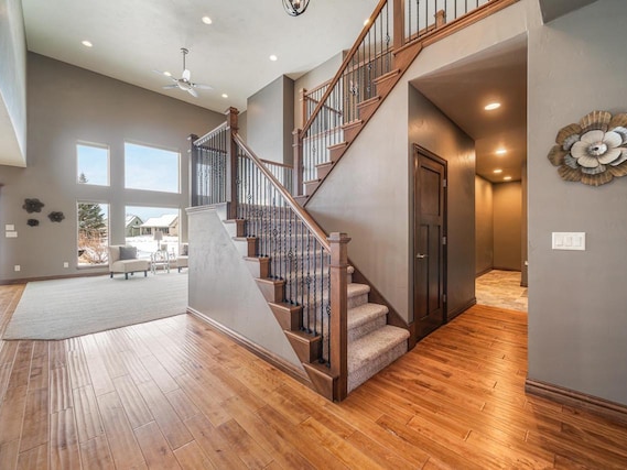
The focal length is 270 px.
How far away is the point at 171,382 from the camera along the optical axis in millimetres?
2292

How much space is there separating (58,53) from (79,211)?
4.07m

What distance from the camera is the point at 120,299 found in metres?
5.02

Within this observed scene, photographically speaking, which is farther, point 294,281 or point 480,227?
point 480,227

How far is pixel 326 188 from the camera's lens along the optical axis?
366 centimetres

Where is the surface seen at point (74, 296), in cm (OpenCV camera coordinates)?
(-452, 117, 535)

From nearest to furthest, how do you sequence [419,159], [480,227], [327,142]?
[419,159] → [327,142] → [480,227]

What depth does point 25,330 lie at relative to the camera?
352cm

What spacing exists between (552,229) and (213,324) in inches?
144

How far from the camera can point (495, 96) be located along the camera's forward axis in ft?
9.84

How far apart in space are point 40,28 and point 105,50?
1113 millimetres

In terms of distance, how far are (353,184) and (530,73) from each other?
1884 millimetres

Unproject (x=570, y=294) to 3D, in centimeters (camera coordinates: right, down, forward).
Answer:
(188, 43, 188)

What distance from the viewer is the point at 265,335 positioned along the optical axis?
8.78 feet

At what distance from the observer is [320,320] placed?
2.50 m

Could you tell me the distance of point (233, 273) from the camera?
3.12m

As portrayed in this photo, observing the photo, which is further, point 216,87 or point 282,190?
point 216,87

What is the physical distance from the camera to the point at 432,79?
2.77 m

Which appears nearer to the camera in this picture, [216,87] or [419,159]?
[419,159]

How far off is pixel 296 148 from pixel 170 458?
369cm

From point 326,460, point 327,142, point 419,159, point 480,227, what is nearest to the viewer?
point 326,460

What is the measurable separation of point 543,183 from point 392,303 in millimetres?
1752

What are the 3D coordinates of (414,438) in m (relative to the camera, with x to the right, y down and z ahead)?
(0.62, 1.25, 1.62)
